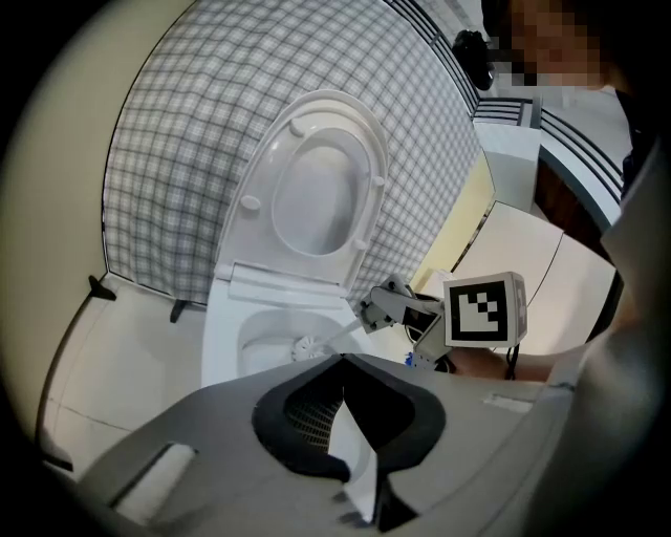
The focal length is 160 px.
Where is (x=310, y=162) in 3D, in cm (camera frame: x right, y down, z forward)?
(-7.0, -27.7, 35.8)

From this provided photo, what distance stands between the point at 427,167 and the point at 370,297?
919mm

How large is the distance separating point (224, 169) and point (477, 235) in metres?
2.195

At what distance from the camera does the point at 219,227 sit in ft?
1.660

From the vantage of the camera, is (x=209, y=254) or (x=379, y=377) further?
(x=209, y=254)

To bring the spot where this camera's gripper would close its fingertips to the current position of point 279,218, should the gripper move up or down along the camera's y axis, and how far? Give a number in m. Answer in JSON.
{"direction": "up", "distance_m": 0.182}

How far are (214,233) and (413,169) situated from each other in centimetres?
98.0

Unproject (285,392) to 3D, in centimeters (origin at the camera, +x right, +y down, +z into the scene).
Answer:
(-2.3, 5.5, 5.8)

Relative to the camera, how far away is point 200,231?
1.593 ft

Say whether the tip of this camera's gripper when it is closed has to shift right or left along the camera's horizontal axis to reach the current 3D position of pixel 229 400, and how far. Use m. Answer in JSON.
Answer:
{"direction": "left", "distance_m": 0.055}

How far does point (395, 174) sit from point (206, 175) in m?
0.804

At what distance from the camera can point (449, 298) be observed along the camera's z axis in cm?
13.3

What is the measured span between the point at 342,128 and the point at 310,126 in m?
0.076

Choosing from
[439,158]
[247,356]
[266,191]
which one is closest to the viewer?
[266,191]

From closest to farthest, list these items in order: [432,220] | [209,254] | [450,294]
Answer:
[450,294] → [209,254] → [432,220]

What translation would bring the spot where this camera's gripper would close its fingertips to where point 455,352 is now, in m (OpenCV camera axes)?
(0.120, 0.038, 0.028)

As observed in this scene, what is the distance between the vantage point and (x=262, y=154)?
257 mm

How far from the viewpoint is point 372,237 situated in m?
0.835

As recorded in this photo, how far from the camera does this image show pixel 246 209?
282 mm

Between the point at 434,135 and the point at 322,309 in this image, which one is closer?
the point at 322,309

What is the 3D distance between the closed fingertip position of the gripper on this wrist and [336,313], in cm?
32.8

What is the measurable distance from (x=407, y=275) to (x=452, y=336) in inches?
45.60

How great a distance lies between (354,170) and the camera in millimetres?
421

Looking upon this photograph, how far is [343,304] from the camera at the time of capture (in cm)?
48.0

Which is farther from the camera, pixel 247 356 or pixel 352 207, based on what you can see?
pixel 352 207

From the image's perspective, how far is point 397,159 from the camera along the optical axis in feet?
2.120

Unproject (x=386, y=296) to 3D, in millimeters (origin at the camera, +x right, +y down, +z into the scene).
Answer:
(69, 38, 220)
